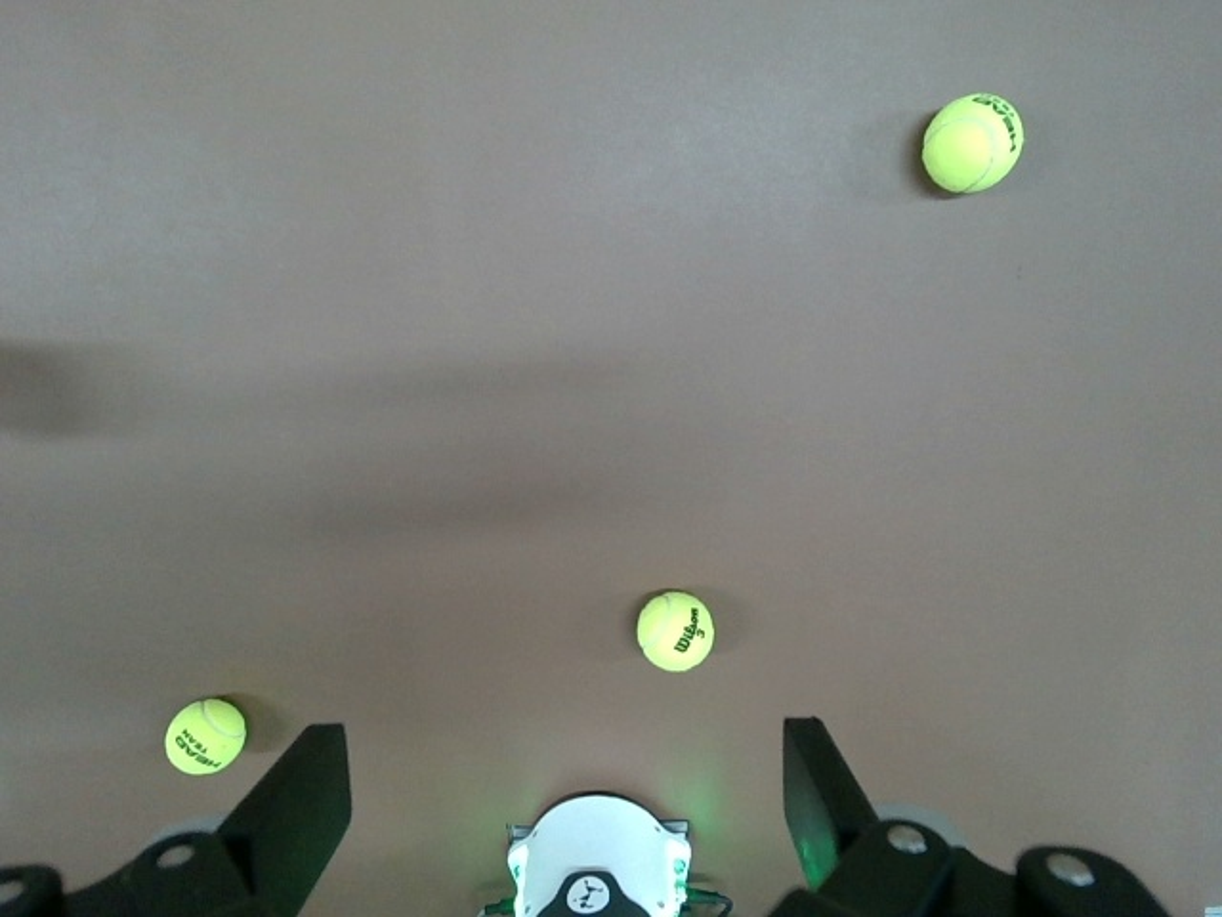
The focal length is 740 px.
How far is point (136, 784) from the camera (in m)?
0.767
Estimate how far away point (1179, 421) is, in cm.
63.1
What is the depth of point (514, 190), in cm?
58.9
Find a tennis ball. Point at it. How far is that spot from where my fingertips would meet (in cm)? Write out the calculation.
Where the fingertips would meet: pixel (566, 730), depth ≈ 16.4 cm
Tennis ball: pixel (974, 138), depth ≈ 51.7 cm
Ahead = object depth − fingertip depth = 51.7 − 16.4 = 35.3 cm
Right of the fingertips ≈ 26.5 cm
Down from the fingertips ≈ -28.8 cm
Straight-line distance = √(ahead² + right² + down²) = √(35.3² + 26.5² + (-28.8)²) = 52.7 cm
